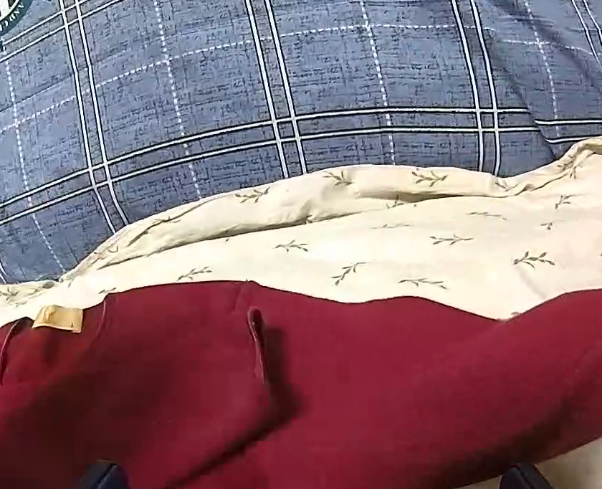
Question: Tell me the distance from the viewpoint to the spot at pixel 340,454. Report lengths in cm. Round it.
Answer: 15 centimeters

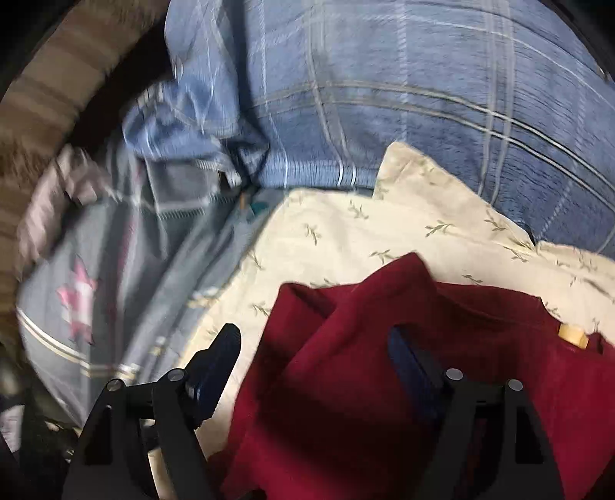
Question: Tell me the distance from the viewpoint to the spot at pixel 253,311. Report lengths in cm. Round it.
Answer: 17 centimeters

